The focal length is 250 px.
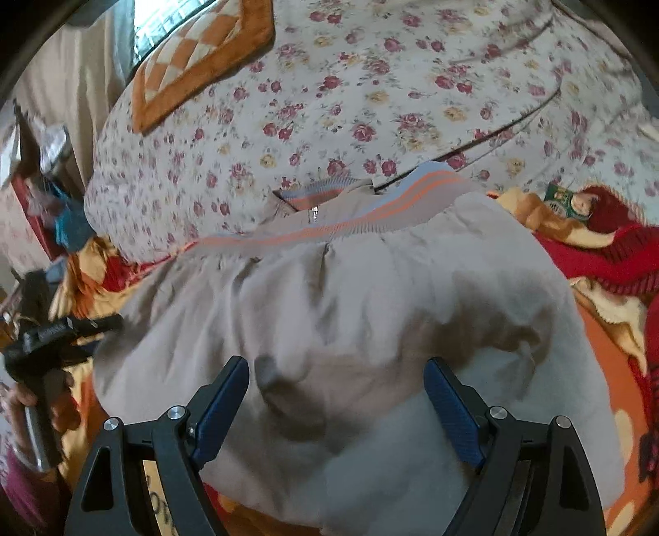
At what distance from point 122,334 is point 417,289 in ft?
0.932

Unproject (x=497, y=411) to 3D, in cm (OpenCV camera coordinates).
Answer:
(5.9, 4.3, 7.0)

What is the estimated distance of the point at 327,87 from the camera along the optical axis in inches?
10.60

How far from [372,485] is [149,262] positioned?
0.625 meters

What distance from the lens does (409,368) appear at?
12.0 centimetres

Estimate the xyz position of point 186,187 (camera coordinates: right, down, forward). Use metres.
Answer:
(-0.268, -0.193, 0.384)

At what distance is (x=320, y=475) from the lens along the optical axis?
10.3 cm

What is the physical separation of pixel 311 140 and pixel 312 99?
71 millimetres

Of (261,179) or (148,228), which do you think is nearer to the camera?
(261,179)

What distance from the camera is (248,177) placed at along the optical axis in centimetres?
33.8

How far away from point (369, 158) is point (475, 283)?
222 millimetres

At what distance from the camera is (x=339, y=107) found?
272mm

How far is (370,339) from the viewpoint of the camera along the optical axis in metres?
0.129

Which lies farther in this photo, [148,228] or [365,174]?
[148,228]

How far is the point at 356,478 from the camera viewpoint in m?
0.097

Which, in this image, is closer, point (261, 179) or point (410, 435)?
point (410, 435)

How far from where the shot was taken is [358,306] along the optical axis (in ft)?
0.476
